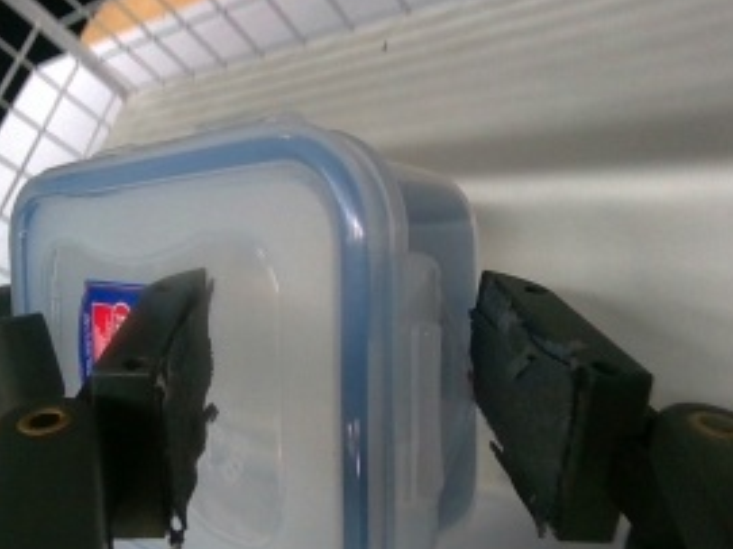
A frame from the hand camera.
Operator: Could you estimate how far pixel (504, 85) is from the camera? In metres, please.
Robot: 0.183 m from the camera.
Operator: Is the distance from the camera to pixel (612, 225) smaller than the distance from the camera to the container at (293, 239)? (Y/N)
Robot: N
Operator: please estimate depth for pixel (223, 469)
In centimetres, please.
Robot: Looks like 8.9 cm.
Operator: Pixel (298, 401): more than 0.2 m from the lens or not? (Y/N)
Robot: N
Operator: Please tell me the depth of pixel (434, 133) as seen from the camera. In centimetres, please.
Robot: 18.8 cm from the camera.
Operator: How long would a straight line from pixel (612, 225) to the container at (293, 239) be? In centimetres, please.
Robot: About 9.3 cm apart.
